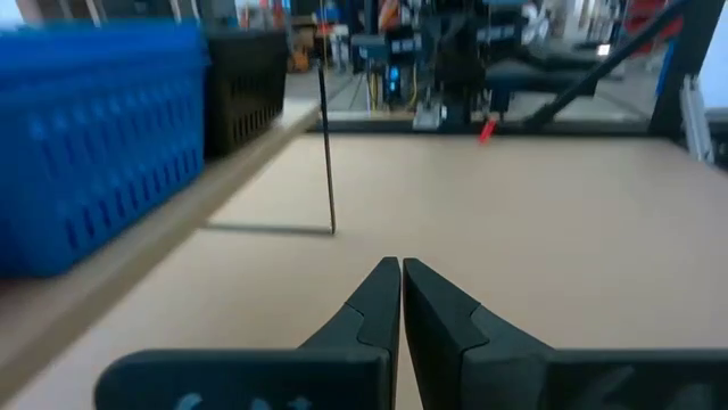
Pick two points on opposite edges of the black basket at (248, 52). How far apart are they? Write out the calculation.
Real size ≈ 7.1 cm
Opposite edges: (245, 143), (247, 32)
Size in pixels = √((247 − 245)² + (143 − 32)²) = 111 px
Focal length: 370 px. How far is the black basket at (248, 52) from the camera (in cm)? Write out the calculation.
Distance = focal length × real size ÷ size in pixels = 370 × 7.1 ÷ 111 = 23.7 cm
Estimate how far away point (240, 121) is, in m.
0.242
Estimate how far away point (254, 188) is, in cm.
41.2
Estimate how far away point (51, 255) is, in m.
0.124
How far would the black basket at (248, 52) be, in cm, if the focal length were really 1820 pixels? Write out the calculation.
Distance = focal length × real size ÷ size in pixels = 1820 × 7.1 ÷ 111 = 116.4 cm
